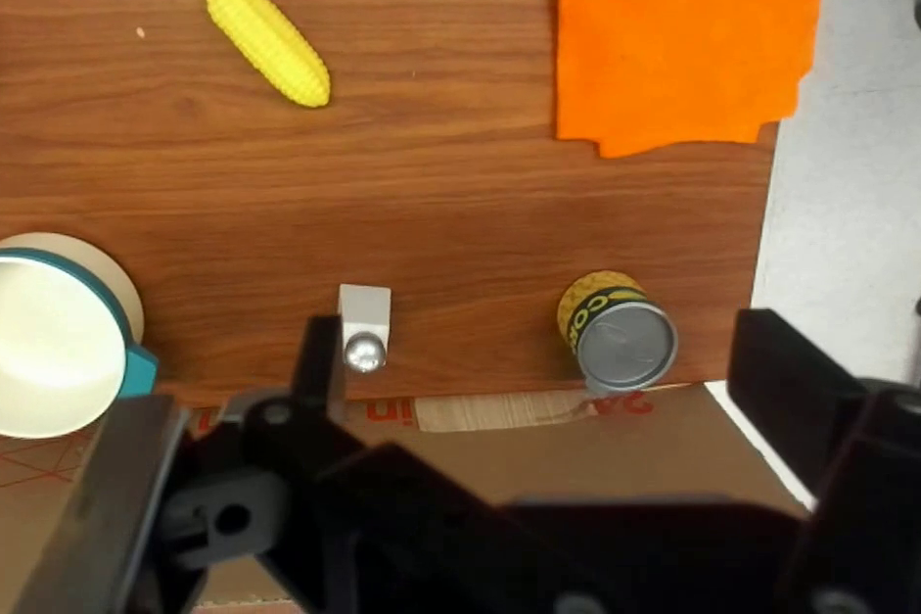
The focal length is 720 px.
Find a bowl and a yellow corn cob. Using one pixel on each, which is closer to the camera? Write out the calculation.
Bowl: pixel (115, 286), depth ~ 45.1 cm
Yellow corn cob: pixel (270, 42), depth ~ 40.9 cm
Comparison: 40.9 < 45.1
Closer to the camera: yellow corn cob
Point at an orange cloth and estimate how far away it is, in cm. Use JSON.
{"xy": [680, 26], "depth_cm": 43.7}
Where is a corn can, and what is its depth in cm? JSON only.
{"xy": [625, 346], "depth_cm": 45.8}
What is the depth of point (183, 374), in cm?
51.2
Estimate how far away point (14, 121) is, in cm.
44.5
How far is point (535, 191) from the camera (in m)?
0.478
